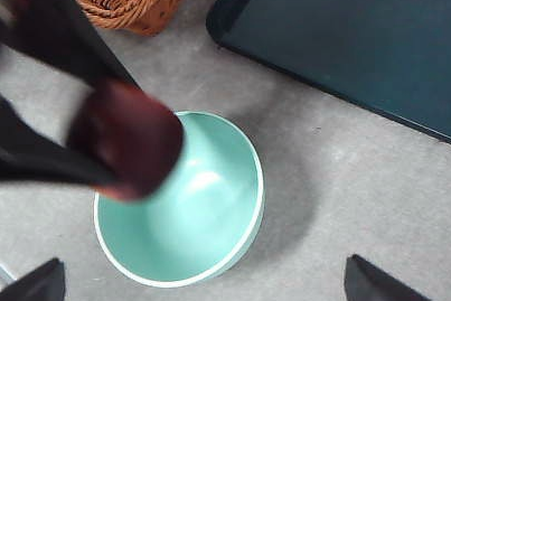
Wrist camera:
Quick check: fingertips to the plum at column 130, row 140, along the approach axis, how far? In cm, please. Approximately 12.1 cm
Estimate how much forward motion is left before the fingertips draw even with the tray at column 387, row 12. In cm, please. Approximately 29.4 cm
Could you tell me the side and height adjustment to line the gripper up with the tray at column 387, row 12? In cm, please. 13.9 cm to the right; 3.1 cm up
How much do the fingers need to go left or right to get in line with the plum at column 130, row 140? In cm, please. 3.6 cm to the left
